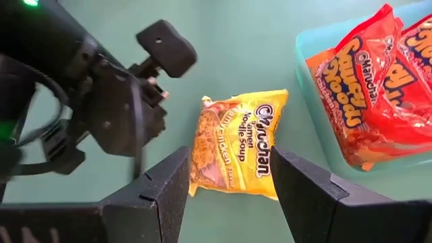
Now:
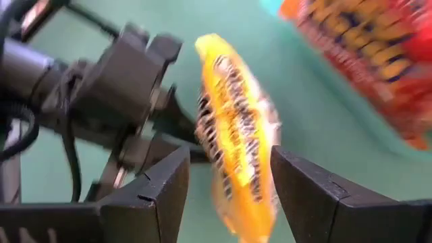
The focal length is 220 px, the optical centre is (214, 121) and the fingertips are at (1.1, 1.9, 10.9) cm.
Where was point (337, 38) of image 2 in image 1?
[332, 94]
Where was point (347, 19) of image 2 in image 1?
[341, 87]
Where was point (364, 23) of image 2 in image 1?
[348, 93]
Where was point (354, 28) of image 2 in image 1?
[342, 93]
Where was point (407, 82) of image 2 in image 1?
[356, 131]
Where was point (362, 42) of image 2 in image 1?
[344, 102]
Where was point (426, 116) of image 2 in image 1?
[359, 152]
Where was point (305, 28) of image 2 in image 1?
[318, 80]
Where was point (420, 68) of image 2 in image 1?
[363, 126]
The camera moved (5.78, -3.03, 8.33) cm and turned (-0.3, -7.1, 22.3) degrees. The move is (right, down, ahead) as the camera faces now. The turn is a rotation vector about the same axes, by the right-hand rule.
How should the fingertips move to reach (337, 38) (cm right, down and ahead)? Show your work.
In image 1: (332, 94)
Lens distortion: small, but the shift is too small to rely on once the turn is undone
Depth by eye ≈ 13.6 cm
Right of the camera = (x − centre x) × depth ÷ focal length = (337 − 214) × 13.6 ÷ 220 = 7.6 cm
Down from the camera = (y − centre y) × depth ÷ focal length = (38 − 121) × 13.6 ÷ 220 = -5.1 cm
Offset = (right, down, depth) − fingertips = (7.6, -5.1, 13.6) − (1.1, 1.9, 10.9) = (6.5, -7.0, 2.7) cm
Between the fingers? no
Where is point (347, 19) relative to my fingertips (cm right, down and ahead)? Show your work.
In image 1: (341, 87)
Lens distortion: small
Corrected for the turn = (341, 87) rotated by (0.3, 7.1, -22.3) degrees = (354, 28)
Parallax in y = 28 − 19 = 9 px, too small to triangulate
Depth by eye ≈ 12.0 cm
Right of the camera ≈ 7.4 cm
Down from the camera ≈ -5.7 cm
Offset = (right, down, depth) − fingertips = (7.4, -5.7, 12.0) − (1.1, 1.9, 10.9) = (6.3, -7.6, 1.1) cm
Between the fingers? no
